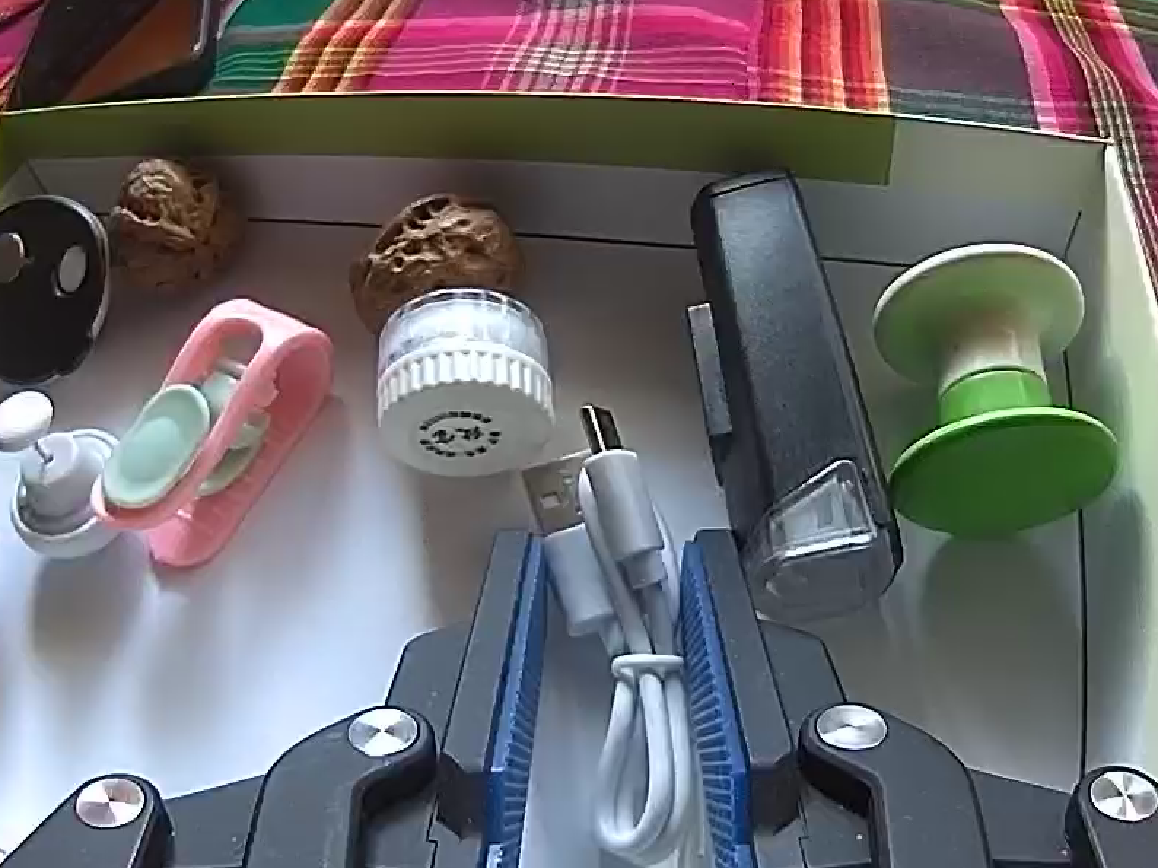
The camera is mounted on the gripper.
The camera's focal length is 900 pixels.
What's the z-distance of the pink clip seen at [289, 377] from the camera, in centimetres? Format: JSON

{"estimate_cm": 14.7}

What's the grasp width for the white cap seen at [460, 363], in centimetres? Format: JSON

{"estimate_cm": 2.5}

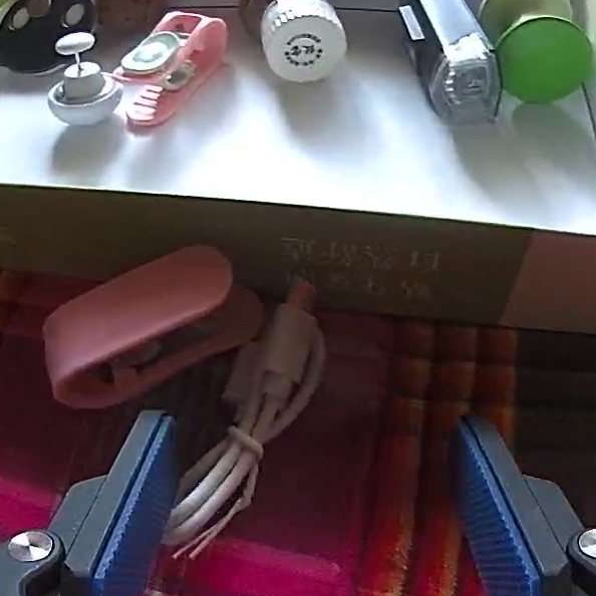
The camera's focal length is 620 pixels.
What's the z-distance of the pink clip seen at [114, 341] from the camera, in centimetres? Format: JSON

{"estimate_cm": 12.1}

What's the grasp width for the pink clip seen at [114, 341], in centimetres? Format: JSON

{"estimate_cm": 2.5}

